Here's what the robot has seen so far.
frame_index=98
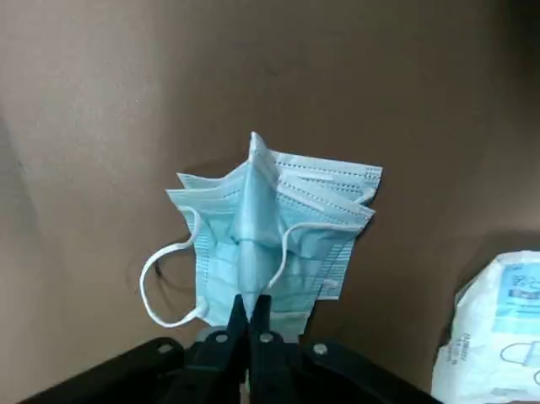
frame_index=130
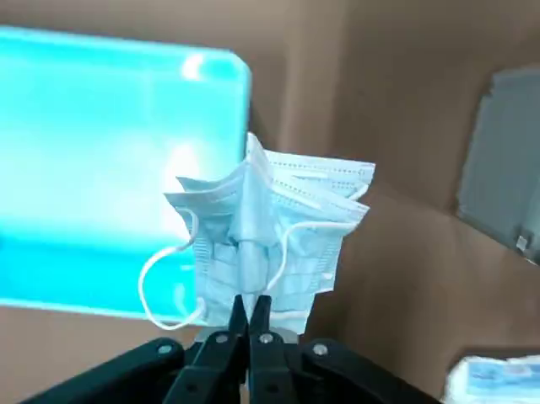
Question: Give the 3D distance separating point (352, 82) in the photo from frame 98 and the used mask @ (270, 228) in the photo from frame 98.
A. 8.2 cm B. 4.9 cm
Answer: A. 8.2 cm

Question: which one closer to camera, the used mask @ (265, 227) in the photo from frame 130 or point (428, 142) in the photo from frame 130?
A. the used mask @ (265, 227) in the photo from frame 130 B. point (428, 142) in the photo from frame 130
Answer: A. the used mask @ (265, 227) in the photo from frame 130

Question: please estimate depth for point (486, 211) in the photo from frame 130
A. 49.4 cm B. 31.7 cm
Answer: B. 31.7 cm

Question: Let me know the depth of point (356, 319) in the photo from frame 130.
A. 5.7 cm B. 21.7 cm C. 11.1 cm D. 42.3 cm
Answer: D. 42.3 cm

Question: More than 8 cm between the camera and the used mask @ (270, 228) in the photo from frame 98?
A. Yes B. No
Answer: A. Yes

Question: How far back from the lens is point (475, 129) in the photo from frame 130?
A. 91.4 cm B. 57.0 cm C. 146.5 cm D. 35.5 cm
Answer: D. 35.5 cm

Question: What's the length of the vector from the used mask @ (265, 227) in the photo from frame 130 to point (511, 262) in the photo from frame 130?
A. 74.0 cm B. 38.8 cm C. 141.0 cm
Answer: B. 38.8 cm

